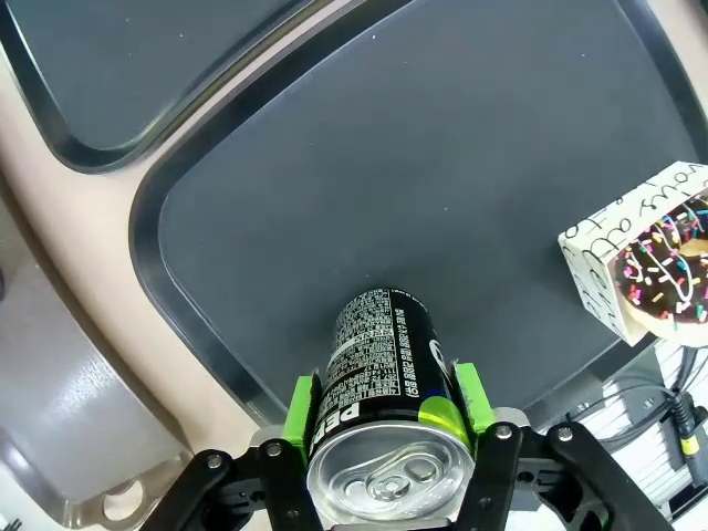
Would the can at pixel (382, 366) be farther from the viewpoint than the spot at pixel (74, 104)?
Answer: No
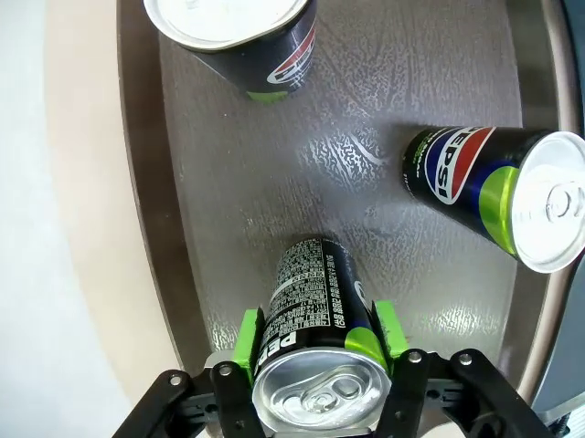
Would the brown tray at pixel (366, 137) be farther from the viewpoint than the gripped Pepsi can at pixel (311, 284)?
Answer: Yes
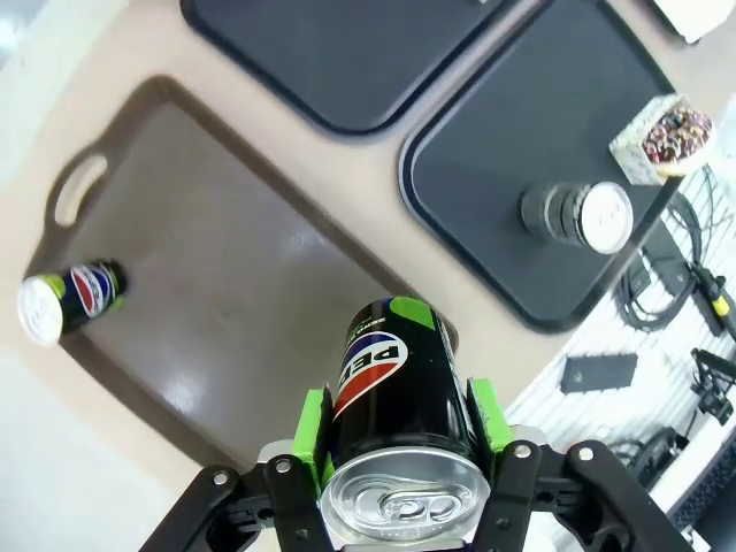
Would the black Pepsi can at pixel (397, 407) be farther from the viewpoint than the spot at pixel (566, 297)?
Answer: No
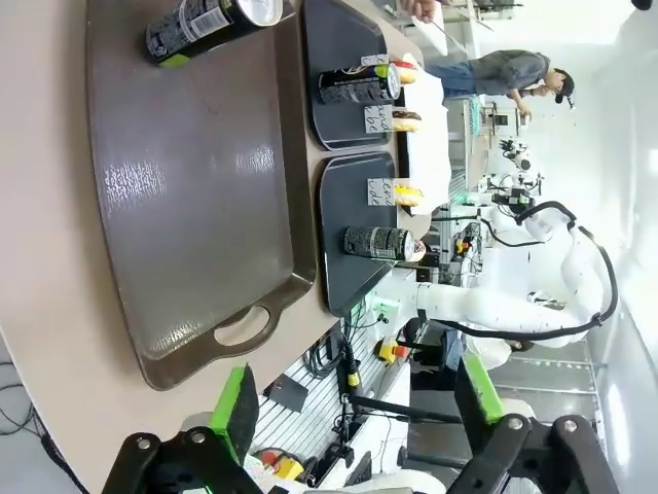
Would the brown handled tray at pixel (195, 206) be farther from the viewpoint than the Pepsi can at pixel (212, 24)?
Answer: Yes
